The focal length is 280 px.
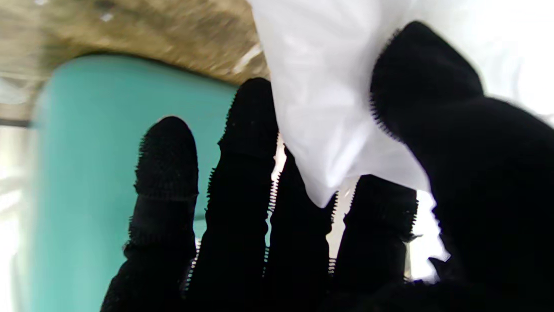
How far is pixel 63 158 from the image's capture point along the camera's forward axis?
14.2 cm

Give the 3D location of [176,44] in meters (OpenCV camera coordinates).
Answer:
(-0.054, -0.061, 0.151)

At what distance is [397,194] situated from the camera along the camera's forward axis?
0.099 m

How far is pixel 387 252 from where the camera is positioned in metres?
0.093

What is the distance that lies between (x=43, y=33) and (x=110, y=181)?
0.272ft

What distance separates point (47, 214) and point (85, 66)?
8.0cm

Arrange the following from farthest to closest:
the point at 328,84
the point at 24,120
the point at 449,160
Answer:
1. the point at 24,120
2. the point at 328,84
3. the point at 449,160

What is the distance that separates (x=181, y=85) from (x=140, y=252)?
0.369 feet

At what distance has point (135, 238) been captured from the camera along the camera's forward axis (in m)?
0.094

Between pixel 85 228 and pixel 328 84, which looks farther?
pixel 85 228

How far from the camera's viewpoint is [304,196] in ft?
0.331

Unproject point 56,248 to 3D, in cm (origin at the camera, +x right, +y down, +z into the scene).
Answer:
(-10.7, 4.5, 13.5)

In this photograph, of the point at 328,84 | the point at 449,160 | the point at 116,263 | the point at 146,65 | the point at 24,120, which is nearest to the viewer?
the point at 449,160

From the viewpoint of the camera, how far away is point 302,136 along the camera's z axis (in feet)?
0.314

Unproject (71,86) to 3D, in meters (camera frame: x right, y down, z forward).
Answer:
(-0.110, -0.037, 0.149)

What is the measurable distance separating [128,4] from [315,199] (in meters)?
0.111

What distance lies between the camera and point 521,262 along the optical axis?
4.8cm

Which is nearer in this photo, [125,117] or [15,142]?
[125,117]

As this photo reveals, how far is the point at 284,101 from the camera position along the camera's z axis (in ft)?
0.307

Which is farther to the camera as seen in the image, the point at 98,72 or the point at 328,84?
the point at 98,72

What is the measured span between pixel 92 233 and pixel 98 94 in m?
0.072

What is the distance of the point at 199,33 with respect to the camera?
139 millimetres

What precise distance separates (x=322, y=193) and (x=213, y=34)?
9.8 centimetres
